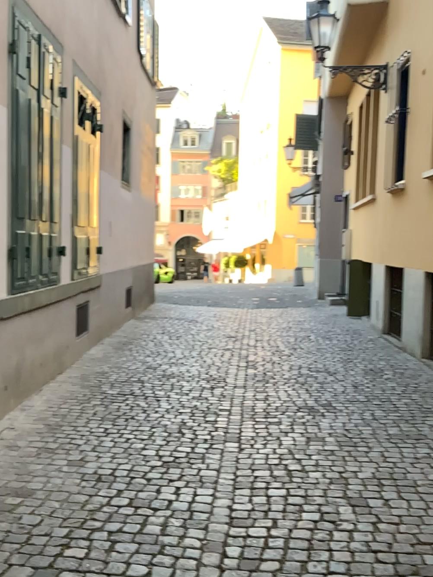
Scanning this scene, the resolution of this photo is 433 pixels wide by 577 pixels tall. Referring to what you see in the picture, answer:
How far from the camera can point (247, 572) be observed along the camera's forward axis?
2.79m

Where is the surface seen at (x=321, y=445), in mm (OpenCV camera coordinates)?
(666, 996, 4392)

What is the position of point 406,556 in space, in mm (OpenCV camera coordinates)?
(794, 1122, 2909)

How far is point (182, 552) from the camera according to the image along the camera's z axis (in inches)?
117

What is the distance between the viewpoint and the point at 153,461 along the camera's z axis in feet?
13.4

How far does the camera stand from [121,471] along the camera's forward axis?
3.92 m

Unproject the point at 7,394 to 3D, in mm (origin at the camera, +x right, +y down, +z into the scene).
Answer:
(-1470, 744, 4899)

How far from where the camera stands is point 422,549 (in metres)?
2.97

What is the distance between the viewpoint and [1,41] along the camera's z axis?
4791 millimetres

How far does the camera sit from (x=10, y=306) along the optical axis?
16.2 feet

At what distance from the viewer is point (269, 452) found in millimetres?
4296

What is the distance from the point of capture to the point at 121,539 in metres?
3.07
